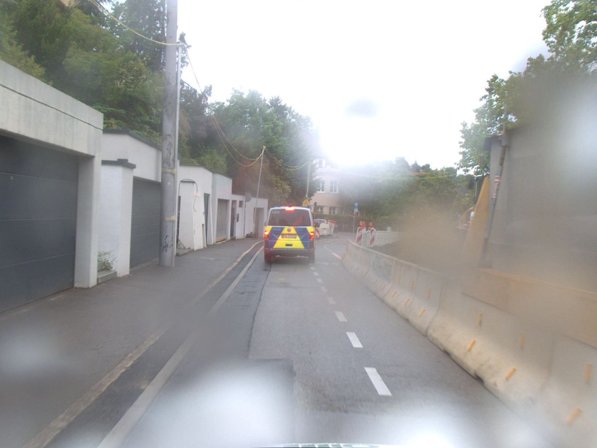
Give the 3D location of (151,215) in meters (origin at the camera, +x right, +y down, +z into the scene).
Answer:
(-4.27, -0.24, 17.52)

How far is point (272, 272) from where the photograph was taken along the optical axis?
17052mm

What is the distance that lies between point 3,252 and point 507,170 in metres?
6.67

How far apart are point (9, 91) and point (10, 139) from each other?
106 centimetres

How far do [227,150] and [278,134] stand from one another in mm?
14707

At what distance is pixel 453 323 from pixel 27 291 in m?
6.08

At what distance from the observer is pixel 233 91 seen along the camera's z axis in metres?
50.3

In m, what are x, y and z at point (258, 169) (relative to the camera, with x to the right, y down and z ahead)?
(-2.76, -3.60, 41.73)

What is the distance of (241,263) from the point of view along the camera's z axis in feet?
66.4

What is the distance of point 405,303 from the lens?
10041 millimetres

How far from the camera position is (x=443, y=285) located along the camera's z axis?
836 cm

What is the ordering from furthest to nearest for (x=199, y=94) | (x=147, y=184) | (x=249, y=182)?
(x=249, y=182) > (x=199, y=94) > (x=147, y=184)

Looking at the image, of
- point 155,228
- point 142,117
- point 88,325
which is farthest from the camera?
point 142,117

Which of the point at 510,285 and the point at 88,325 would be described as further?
the point at 88,325

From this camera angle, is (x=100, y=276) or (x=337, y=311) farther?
(x=100, y=276)

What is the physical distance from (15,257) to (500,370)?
656 centimetres

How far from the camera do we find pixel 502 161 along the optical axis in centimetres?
747

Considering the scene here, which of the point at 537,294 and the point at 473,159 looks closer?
the point at 537,294

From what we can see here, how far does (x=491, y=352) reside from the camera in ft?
19.9

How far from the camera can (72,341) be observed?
6.78 metres

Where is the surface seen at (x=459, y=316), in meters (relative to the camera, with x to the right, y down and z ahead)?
(2.00, 1.10, 7.51)

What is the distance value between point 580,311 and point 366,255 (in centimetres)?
1208

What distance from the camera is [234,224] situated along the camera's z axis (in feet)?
123
